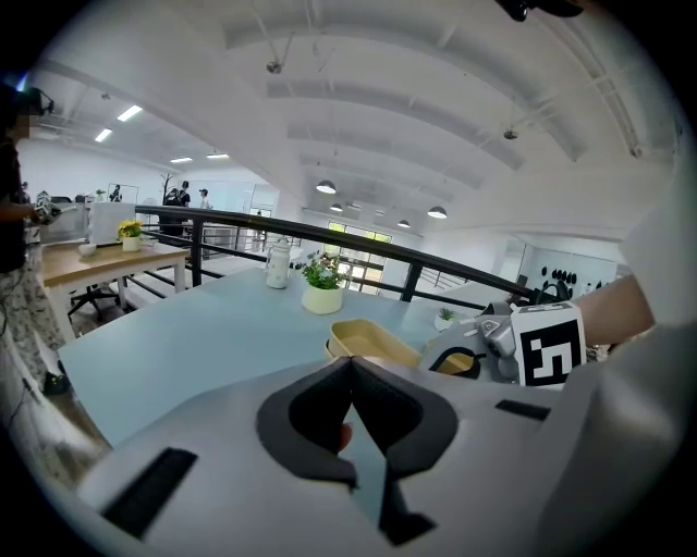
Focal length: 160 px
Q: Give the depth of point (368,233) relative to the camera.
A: ~6.50 meters
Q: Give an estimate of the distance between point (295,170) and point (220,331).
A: ~5.75 meters
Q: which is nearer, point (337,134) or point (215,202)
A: point (337,134)
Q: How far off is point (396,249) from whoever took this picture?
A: ~0.84 meters
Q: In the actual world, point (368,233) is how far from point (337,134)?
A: ~3.83 meters
